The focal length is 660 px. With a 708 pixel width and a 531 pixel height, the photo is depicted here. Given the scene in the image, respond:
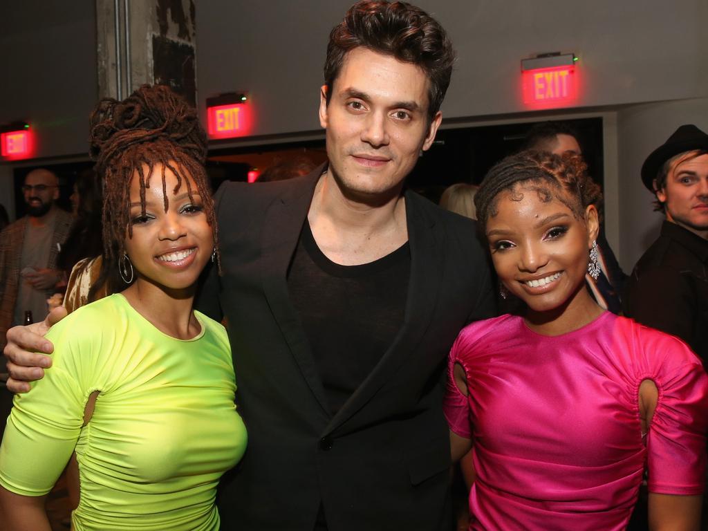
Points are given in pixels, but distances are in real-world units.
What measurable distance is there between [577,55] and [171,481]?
457 centimetres

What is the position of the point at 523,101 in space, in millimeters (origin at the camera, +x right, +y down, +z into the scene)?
(1333, -1284, 5195)

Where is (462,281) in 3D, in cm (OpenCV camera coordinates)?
(30, 4, 183)

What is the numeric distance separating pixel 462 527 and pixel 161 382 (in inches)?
70.1

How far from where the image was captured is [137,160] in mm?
1607

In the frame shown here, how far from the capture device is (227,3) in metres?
6.44

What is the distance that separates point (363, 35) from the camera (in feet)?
5.86

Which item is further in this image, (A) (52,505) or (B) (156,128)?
(A) (52,505)

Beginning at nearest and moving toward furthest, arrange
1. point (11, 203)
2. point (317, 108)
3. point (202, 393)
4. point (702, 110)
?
point (202, 393) → point (702, 110) → point (317, 108) → point (11, 203)

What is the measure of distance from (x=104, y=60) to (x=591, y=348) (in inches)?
94.0

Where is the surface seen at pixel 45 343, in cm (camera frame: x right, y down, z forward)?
(-66, 17, 142)

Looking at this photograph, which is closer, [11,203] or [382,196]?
[382,196]

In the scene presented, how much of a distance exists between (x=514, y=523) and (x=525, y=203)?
2.57 feet

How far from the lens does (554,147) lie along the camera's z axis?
3252 millimetres

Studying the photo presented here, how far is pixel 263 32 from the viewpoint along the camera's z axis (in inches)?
247

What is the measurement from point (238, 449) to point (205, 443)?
0.42 feet

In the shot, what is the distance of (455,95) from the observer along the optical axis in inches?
214

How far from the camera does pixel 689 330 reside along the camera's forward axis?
2.45m

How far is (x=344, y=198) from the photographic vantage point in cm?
188

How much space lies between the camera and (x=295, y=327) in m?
1.70

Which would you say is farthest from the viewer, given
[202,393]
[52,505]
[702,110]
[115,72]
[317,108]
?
[317,108]

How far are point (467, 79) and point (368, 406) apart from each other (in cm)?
424

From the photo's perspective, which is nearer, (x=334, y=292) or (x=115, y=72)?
(x=334, y=292)
